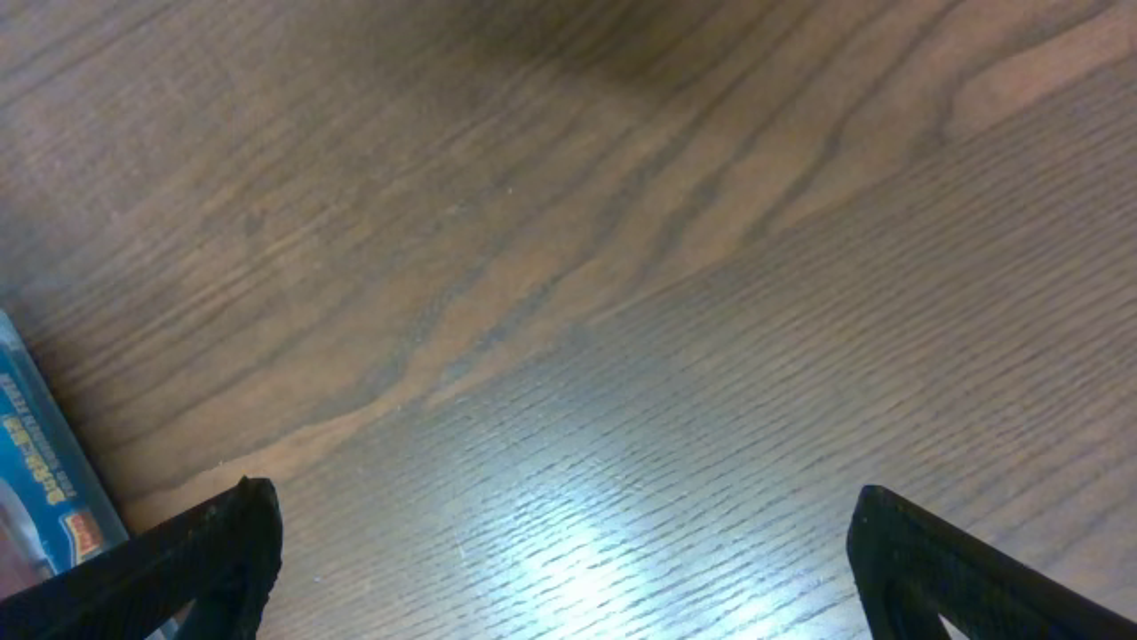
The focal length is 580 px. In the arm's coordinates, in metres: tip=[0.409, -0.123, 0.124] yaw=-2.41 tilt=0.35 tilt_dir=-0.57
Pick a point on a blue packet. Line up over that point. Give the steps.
Blue packet: at (61, 525)
Going straight down, the gripper lands at: (597, 375)
Error right in the image ≈ -0.220 m
Error up in the image ≈ -0.066 m
Image right, in the arm's axes = (cos(yaw), sin(yaw)) = (cos(-2.41), sin(-2.41)) = (-0.744, -0.668)
Image up, in the arm's axes = (-sin(yaw), cos(yaw)) = (0.668, -0.744)
Move = error right * image right + error up * image up = -0.220 * (-0.744, -0.668) + (-0.066) * (0.668, -0.744) = (0.120, 0.196) m
New position = tip + move = (0.409, -0.123) + (0.120, 0.196) = (0.529, 0.073) m
Distance to move = sqrt(0.120^2 + 0.196^2) = 0.230 m
Lined up before the move (within 0.02 m)? 0.230 >= 0.02, so no
